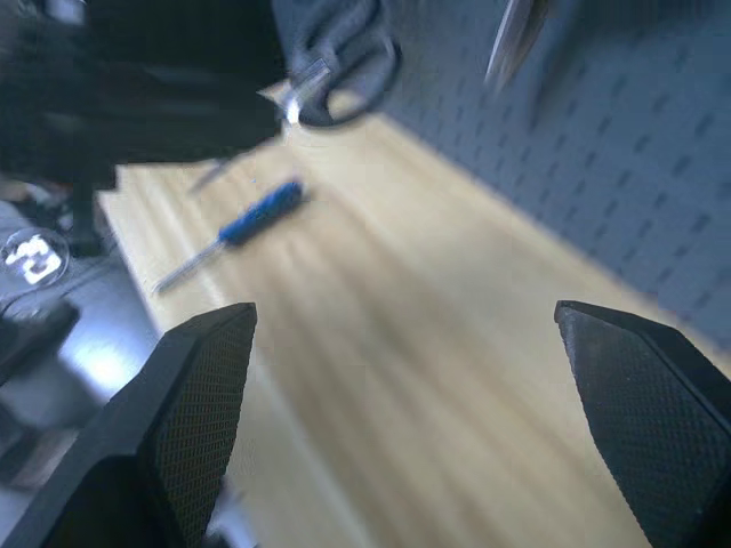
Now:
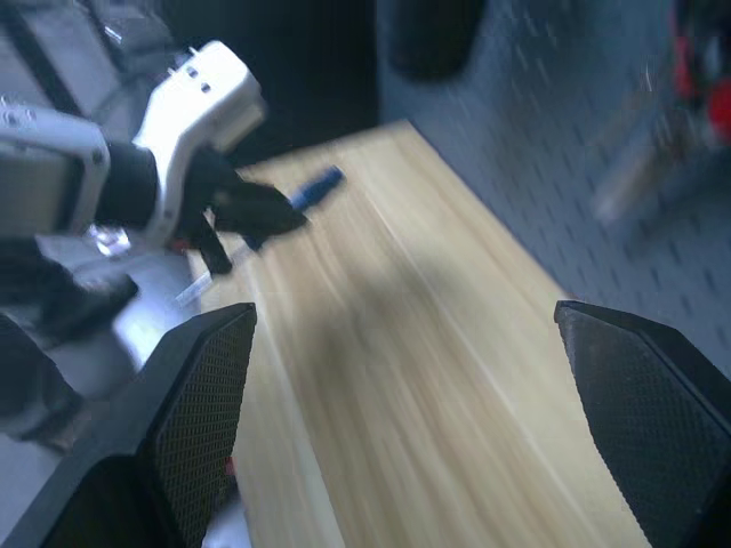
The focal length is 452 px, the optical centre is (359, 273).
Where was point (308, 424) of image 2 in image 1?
[264, 361]
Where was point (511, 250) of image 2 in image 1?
[434, 169]
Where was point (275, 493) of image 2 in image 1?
[242, 432]
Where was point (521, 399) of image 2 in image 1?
[464, 294]
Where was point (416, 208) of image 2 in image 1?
[337, 149]
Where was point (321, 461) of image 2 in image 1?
[282, 392]
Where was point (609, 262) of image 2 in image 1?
[520, 149]
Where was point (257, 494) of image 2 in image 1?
hidden
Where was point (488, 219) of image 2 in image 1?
[408, 146]
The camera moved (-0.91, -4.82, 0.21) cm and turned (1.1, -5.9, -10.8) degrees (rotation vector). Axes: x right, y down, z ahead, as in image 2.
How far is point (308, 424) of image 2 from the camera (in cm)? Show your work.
Match in image 1: (264, 361)
Lens distortion: small
Corrected for the turn = (264, 361) rotated by (-1.1, 5.9, 10.8) degrees = (296, 354)
Shift in y = 354 - 424 = -70 px
Pixels from centre = 354 - 273 = 81 px
Depth = (focal length · move down - pixels from centre · move ahead) / shift = (452 · (-4.82) - 81 · 0.21) / (-70) = (-2178.64 - 17.01) / (-70) = -2195.65 / (-70) = 31.4 cm
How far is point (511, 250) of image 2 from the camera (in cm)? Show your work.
Match in image 1: (434, 169)
Lens distortion: small
Corrected for the turn = (434, 169) rotated by (-1.1, 5.9, 10.8) degrees = (500, 196)
Shift in y = 196 - 250 = -54 px
Pixels from centre = 196 - 273 = -77 px
Depth = (focal length · move down - pixels from centre · move ahead) / shift = (452 · (-4.82) - (-77) · 0.21) / (-54) = (-2178.64 - (-16.17)) / (-54) = -2162.47 / (-54) = 40.0 cm
